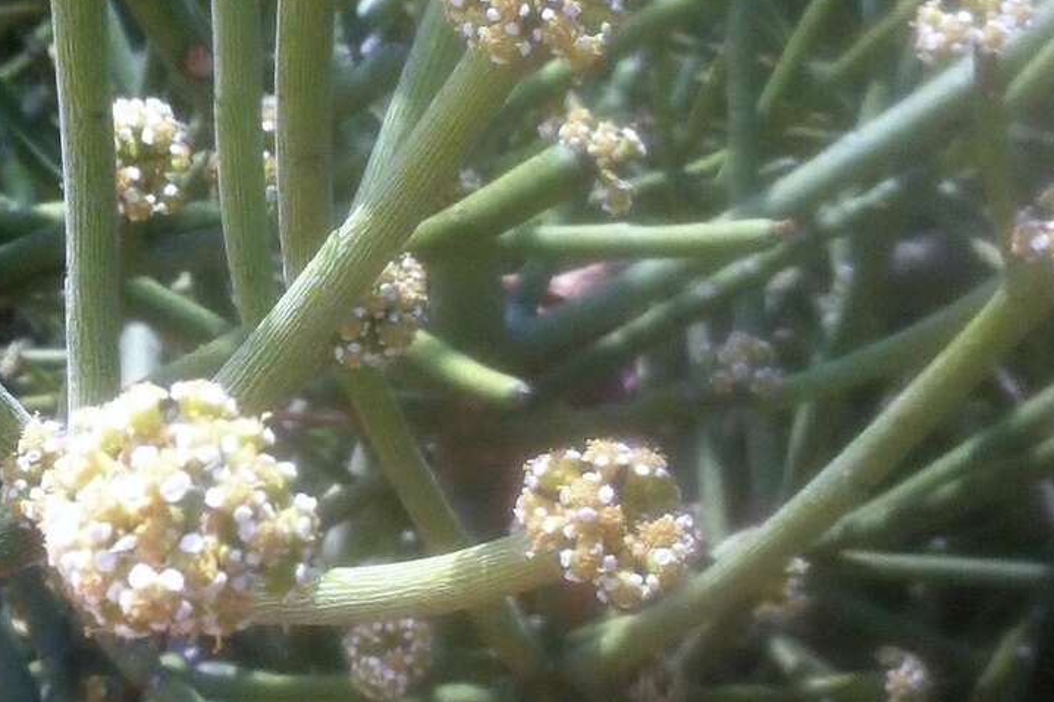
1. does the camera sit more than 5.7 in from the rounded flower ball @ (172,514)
Yes.
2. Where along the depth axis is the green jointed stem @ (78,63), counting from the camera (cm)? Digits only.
31.0
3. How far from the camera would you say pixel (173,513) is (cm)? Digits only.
26.1
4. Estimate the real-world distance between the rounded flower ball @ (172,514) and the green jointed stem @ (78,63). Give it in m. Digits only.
0.070
